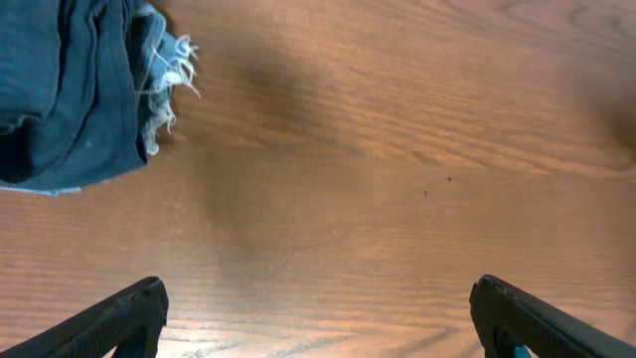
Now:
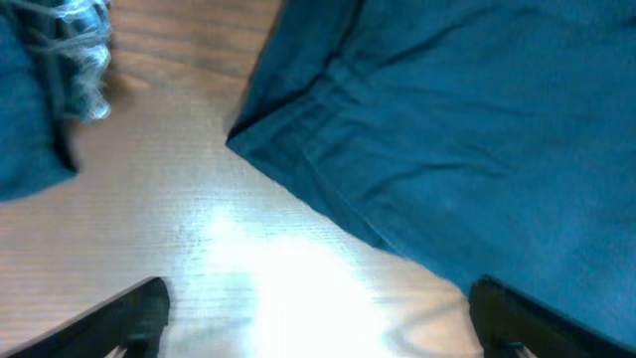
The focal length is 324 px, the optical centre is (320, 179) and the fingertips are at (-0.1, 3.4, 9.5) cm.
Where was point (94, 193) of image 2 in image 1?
[128, 211]
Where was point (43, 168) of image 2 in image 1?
[130, 154]
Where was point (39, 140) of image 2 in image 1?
[133, 138]
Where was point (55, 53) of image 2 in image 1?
[141, 97]
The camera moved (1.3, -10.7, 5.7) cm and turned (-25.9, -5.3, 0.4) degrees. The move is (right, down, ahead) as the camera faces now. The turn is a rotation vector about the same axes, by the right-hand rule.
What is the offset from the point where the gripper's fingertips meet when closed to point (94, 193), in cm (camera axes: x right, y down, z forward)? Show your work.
Match in image 1: (128, 211)
Lens distortion: small
Corrected for the turn = (128, 211) rotated by (25.9, 5.3, -0.4) degrees = (157, 63)
Disparity in y = 63 - 193 = -130 px
Pixels from centre = 63 - 179 = -116 px
Depth = (focal length × move down - pixels from centre × move ahead) / disparity = (324 × (-10.7) - (-116) × 5.7) / (-130) = (-3466.8 - (-661.2)) / (-130) = -2805.6 / (-130) = 21.6 cm
Right of the camera ≈ -15.3 cm
Down from the camera ≈ 0.9 cm
Offset = (right, down, depth) - fingertips = (-15.3, 0.9, 21.6) - (-0.1, 3.4, 9.5) = (-15.2, -2.5, 12.1) cm
Between the fingers? no
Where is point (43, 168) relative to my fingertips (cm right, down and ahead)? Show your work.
Match in image 1: (130, 154)
Lens distortion: small
Corrected for the turn = (130, 154) rotated by (25.9, 5.3, -0.4) degrees = (144, -3)
Disparity in y = -3 - 168 = -171 px
Pixels from centre = -3 - 179 = -182 px
Depth = (focal length × move down - pixels from centre × move ahead) / disparity = (324 × (-10.7) - (-182) × 5.7) / (-171) = (-3466.8 - (-1037.4)) / (-171) = -2429.4 / (-171) = 14.2 cm
Right of the camera ≈ -12.4 cm
Down from the camera ≈ -0.5 cm
Offset = (right, down, depth) - fingertips = (-12.4, -0.5, 14.2) - (-0.1, 3.4, 9.5) = (-12.3, -3.9, 4.7) cm
Between the fingers? no
